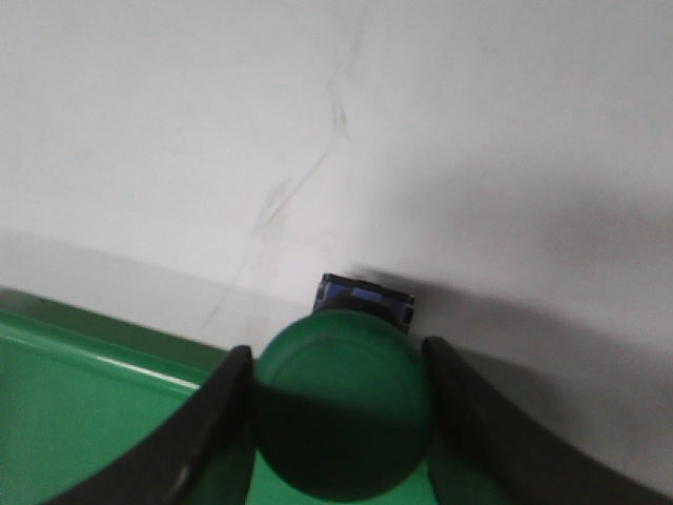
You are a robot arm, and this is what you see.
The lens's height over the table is 191 mm.
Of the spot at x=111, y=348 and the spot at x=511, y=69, the spot at x=111, y=348 is higher.
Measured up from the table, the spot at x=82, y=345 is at 27 mm.
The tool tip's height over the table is 76 mm.
